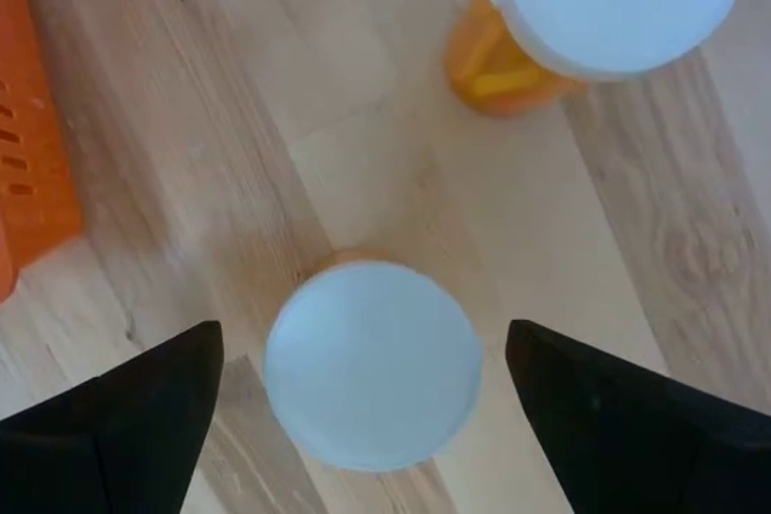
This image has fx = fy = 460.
- Numbering them 1 and 2 from the right in this photo, which gets number 1, the bottle at column 531, row 47 or the round white cap at column 373, row 361?
- The bottle.
- To push the bottle at column 531, row 47 toward the round white cap at column 373, row 361, which side of the bottle at column 531, row 47 does my hand go on, left or right, from the camera's view?
- Right.
- Turn the image a quarter turn counterclockwise. Which of the round white cap at column 373, row 361 or the bottle at column 531, row 47 would then be further right?
- The round white cap.
